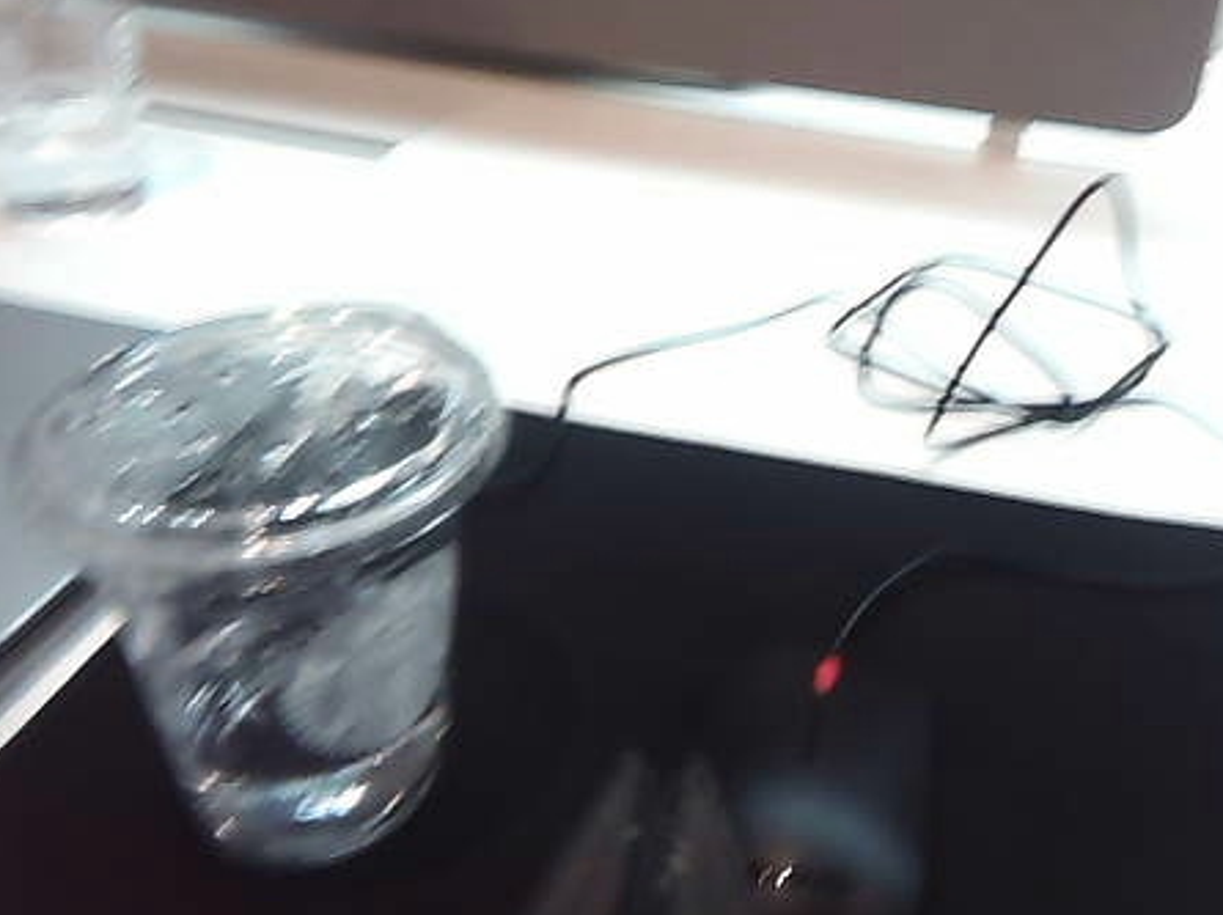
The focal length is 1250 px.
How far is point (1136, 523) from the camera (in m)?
0.430
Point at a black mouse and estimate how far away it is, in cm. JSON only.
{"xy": [828, 811], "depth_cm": 28.1}
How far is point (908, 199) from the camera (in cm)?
67.1
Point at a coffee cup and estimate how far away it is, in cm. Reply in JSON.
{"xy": [278, 578], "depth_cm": 24.0}
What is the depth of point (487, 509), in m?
0.415
